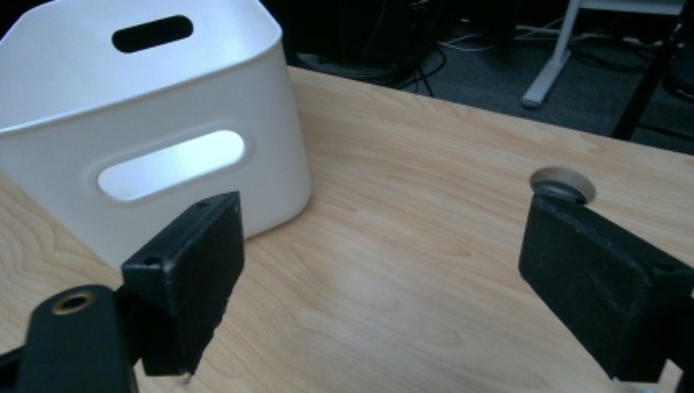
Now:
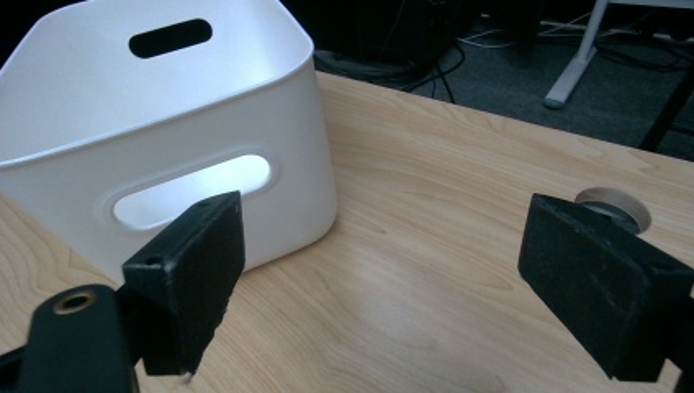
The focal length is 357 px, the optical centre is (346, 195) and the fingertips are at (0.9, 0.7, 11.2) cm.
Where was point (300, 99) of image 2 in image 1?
[271, 78]
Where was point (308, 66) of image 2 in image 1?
[278, 48]
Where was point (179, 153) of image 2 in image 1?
[158, 125]
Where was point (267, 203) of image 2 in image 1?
[242, 179]
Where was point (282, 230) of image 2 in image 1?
[257, 206]
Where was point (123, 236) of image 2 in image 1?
[107, 207]
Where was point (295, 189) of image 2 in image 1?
[268, 165]
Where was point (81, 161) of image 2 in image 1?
[66, 131]
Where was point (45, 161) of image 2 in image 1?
[31, 131]
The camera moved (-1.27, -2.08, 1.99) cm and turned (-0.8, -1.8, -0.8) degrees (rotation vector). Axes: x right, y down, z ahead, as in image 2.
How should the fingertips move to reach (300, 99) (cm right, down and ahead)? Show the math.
In image 1: (271, 78)
Lens distortion: small
With the camera's turn undone = (271, 78) rotated by (0.8, 1.8, 0.8) degrees = (284, 72)
Shift in y = 72 − 99 = -27 px
Pixels from centre = 72 − 195 = -123 px
Depth = (focal length × move down − pixels from centre × move ahead) / shift = (357 × (-2.08) − (-123) × 1.99) / (-27) = (-742.56 − (-244.77)) / (-27) = -497.79 / (-27) = 18.4 cm
Right of the camera = (x − centre x) × depth / focal length = (300 − 346) × 18.4 / 357 = -2.4 cm
Down from the camera = (y − centre y) × depth / focal length = (99 − 195) × 18.4 / 357 = -4.9 cm
Offset = (right, down, depth) − fingertips = (-2.4, -4.9, 18.4) − (0.9, 0.7, 11.2) = (-3.3, -5.6, 7.2) cm
Between the fingers? no
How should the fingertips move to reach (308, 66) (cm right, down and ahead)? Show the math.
In image 1: (278, 48)
Lens distortion: small
With the camera's turn undone = (278, 48) rotated by (0.8, 1.8, 0.8) degrees = (291, 42)
Shift in y = 42 − 66 = -24 px
Pixels from centre = 42 − 195 = -153 px
Depth = (focal length × move down − pixels from centre × move ahead) / shift = (357 × (-2.08) − (-153) × 1.99) / (-24) = (-742.56 − (-304.47)) / (-24) = -438.09 / (-24) = 18.3 cm
Right of the camera = (x − centre x) × depth / focal length = (308 − 346) × 18.3 / 357 = -1.9 cm
Down from the camera = (y − centre y) × depth / focal length = (66 − 195) × 18.3 / 357 = -6.6 cm
Offset = (right, down, depth) − fingertips = (-1.9, -6.6, 18.3) − (0.9, 0.7, 11.2) = (-2.8, -7.3, 7.1) cm
Between the fingers? no
